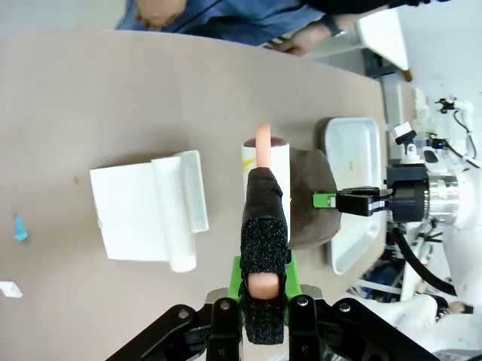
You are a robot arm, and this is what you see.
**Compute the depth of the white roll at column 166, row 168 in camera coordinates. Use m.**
0.230

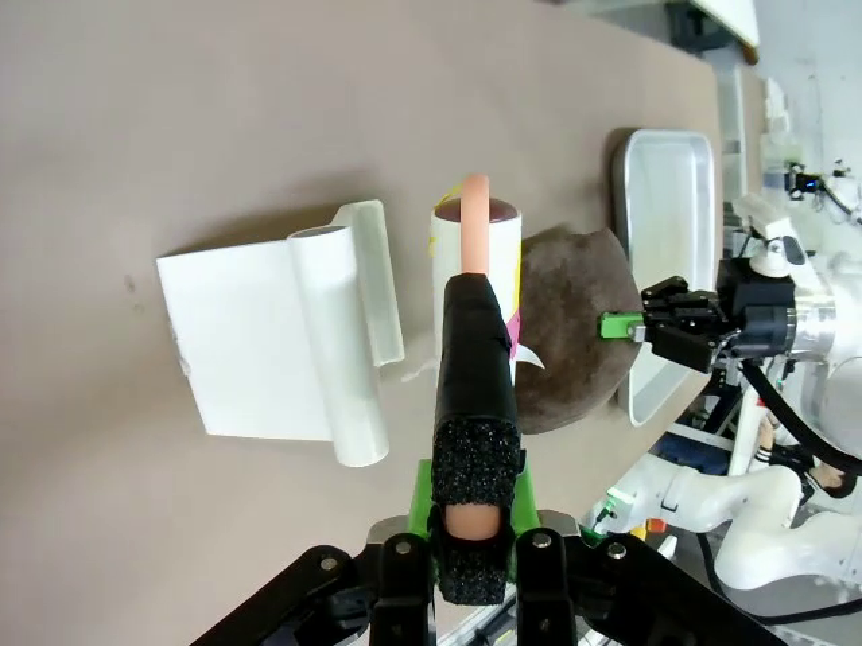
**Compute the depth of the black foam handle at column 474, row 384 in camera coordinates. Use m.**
0.118

